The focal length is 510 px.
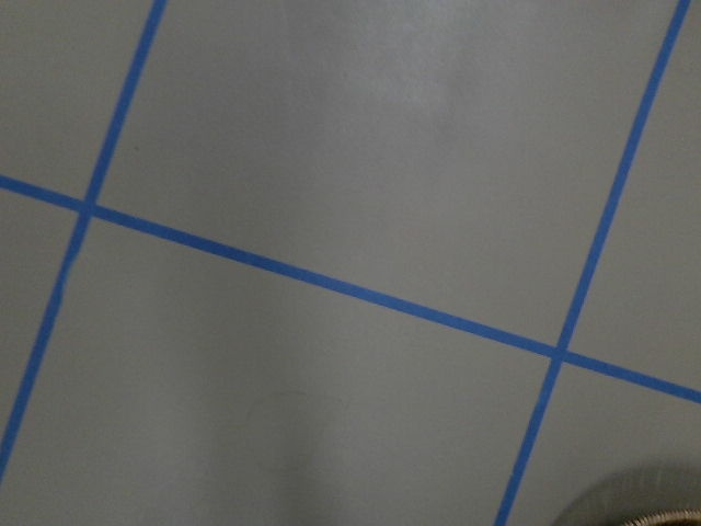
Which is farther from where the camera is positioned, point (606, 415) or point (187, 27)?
point (606, 415)

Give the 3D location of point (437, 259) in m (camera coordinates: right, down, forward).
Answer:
(0.070, -0.002, 0.408)

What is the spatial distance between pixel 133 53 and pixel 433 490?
1.380 ft

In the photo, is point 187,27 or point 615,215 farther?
point 615,215

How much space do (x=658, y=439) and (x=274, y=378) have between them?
327 mm

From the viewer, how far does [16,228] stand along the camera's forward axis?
38.7 cm

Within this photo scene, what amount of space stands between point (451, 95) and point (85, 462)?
410 millimetres

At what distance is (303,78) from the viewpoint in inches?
15.57

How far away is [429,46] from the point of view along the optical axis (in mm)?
400

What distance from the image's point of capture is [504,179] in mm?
408

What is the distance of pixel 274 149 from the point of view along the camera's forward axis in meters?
0.396

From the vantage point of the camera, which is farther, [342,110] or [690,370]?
[690,370]

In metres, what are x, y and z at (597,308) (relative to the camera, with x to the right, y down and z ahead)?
(0.204, 0.039, 0.417)

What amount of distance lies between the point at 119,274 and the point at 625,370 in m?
0.418

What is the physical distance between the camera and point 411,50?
0.400 m

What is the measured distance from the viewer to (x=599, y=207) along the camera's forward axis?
1.357ft

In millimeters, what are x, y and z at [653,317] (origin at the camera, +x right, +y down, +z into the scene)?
(252, 47, 420)

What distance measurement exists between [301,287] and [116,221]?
0.152m

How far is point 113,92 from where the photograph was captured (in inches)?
15.24

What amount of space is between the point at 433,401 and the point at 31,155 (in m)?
0.369

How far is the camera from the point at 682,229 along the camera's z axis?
1.373ft
